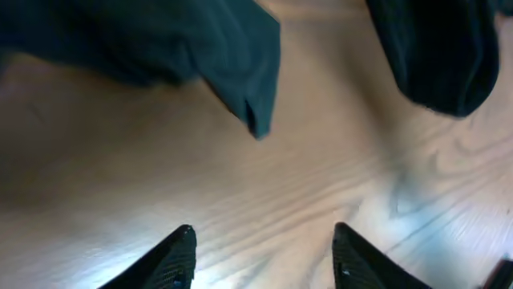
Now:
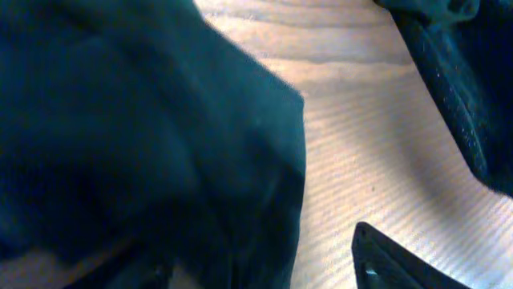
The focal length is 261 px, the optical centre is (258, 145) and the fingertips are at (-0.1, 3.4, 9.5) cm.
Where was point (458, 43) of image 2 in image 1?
out of view
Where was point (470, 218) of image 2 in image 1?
[396, 129]
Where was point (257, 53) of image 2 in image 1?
out of view
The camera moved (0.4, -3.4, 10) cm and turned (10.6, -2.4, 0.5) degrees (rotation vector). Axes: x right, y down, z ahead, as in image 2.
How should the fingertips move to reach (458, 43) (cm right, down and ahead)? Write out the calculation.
Match in image 1: out of view, so can't triangulate
Depth by eye ≈ 22.6 cm
Right of the camera ≈ 17.6 cm
Down from the camera ≈ -8.9 cm
Offset = (right, down, depth) - fingertips = (17.6, -8.9, 22.6) - (-0.1, 3.4, 9.5) = (17.7, -12.3, 13.1) cm
Between the fingers? no
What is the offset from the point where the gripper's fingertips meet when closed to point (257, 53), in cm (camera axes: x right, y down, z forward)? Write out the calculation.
Match in image 1: out of view, so can't triangulate
Depth by eye ≈ 14.9 cm
Right of the camera = (x - centre x) · depth / focal length = (257 - 258) · 14.9 / 261 = -0.1 cm
Down from the camera = (y - centre y) · depth / focal length = (53 - 145) · 14.9 / 261 = -5.3 cm
Offset = (right, down, depth) - fingertips = (-0.1, -5.3, 14.9) - (-0.1, 3.4, 9.5) = (0.0, -8.7, 5.4) cm
Between the fingers? no
